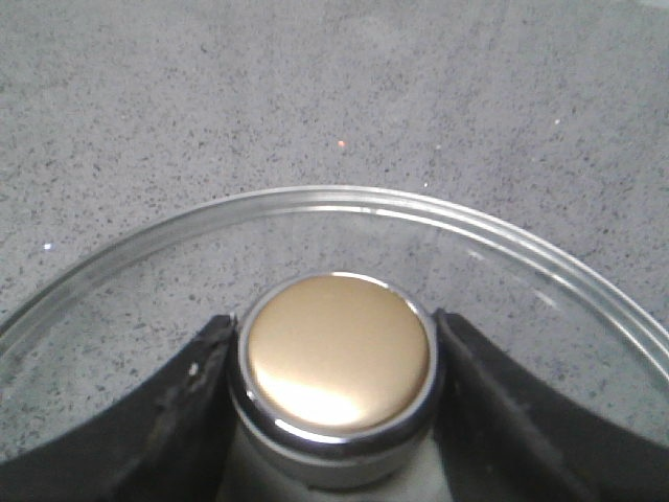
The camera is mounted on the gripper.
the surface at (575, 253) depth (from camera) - 23.4 cm
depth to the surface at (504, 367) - 8.9 cm
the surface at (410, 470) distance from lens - 10.0 cm
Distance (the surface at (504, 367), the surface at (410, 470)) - 2.9 cm
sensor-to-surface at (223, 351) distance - 9.7 cm
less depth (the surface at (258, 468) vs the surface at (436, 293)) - the surface at (258, 468)
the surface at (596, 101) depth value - 32.7 cm
